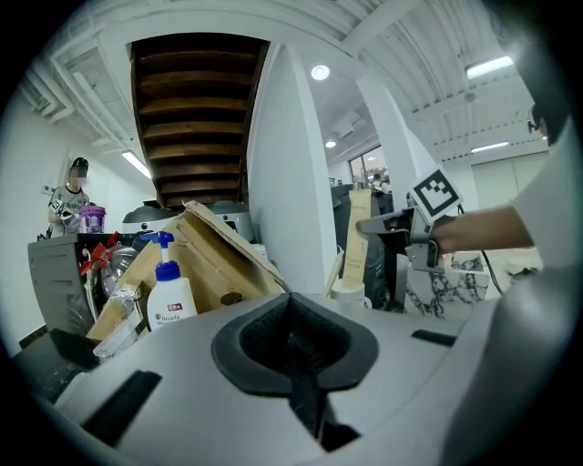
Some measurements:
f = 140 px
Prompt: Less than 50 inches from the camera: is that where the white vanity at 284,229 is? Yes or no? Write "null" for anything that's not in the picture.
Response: null

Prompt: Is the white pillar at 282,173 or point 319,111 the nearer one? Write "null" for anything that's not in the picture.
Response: The white pillar at 282,173

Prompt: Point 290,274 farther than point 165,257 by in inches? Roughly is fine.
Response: 33 inches

